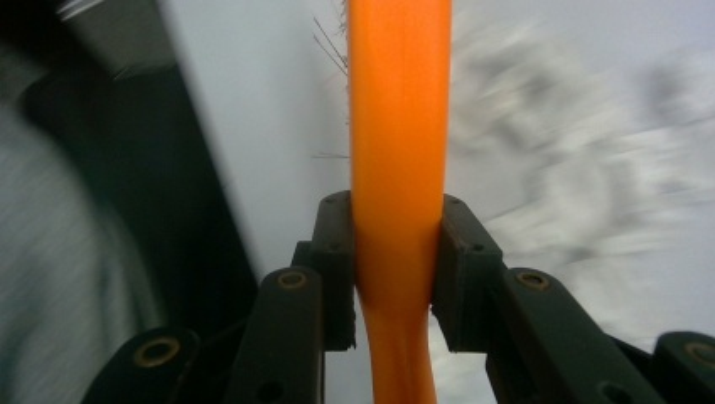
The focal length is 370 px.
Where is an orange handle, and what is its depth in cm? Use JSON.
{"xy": [398, 29], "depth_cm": 7.6}
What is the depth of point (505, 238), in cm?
20.8
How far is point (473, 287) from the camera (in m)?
0.08
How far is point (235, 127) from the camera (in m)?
0.24
